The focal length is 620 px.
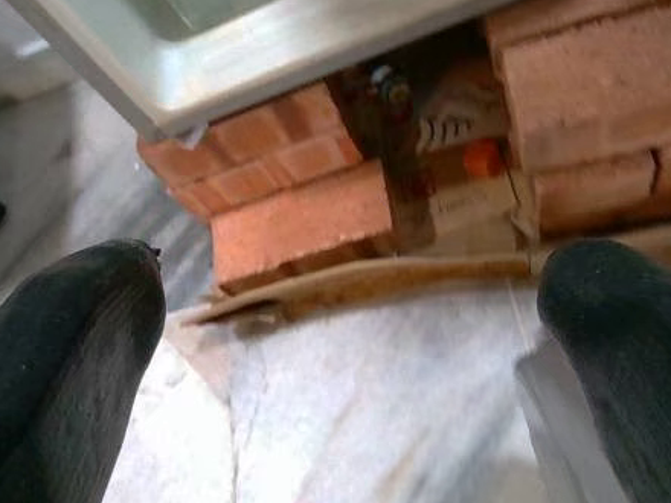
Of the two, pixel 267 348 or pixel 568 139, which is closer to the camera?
pixel 568 139

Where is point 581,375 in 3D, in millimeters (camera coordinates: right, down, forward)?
(36, 18, 93)

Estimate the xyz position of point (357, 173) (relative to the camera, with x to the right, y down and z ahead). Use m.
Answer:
(0.023, -0.083, 0.655)

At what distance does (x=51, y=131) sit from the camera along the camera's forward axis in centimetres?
96.8

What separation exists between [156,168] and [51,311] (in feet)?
1.881

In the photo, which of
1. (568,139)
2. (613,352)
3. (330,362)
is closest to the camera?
(613,352)

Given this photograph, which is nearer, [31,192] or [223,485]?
[223,485]

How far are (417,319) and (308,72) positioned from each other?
0.268 m

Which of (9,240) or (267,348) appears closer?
(267,348)

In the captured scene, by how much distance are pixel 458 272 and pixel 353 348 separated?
133 millimetres

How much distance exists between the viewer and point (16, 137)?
994 mm

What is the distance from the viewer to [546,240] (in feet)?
1.918

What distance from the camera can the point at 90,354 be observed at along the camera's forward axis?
0.232 ft

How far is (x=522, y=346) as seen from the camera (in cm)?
58.6

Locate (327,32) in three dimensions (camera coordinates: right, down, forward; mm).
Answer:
(-7, -184, 516)

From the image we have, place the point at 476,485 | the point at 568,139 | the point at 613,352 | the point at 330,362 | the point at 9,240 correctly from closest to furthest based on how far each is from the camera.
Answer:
the point at 613,352 < the point at 568,139 < the point at 476,485 < the point at 330,362 < the point at 9,240

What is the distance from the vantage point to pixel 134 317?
8.6 centimetres

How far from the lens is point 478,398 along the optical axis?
58.1cm

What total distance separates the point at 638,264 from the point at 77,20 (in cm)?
47.5

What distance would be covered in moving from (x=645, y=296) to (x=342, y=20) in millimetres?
483

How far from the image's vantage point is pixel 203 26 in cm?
56.7

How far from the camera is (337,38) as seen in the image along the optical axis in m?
0.509

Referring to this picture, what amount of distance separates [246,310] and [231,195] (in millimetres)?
125
